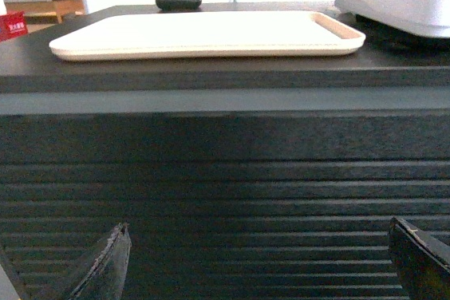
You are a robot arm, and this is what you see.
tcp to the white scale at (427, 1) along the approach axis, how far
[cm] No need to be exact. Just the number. 22
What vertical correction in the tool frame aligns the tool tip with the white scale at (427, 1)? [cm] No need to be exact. up 5
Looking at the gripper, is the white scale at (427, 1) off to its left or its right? right
